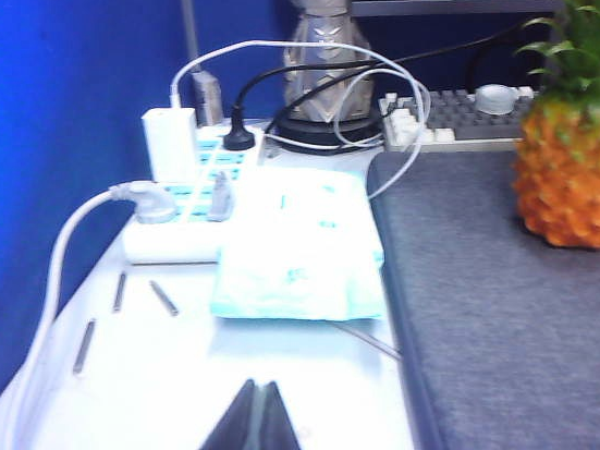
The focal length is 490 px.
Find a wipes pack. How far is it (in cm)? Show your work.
Pixel: (301, 256)
Opposite edges: (226, 241), (380, 245)
Span in the image = sqrt((380 - 226)^2 + (245 - 241)^2) = 154 px
Actual span: about 11.1 cm
Distance from the camera = focal length * actual span / span in the image = 490 * 11.1 / 154 = 35.3 cm
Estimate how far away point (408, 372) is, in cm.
29.2
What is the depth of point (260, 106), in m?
0.752
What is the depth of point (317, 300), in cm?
32.2
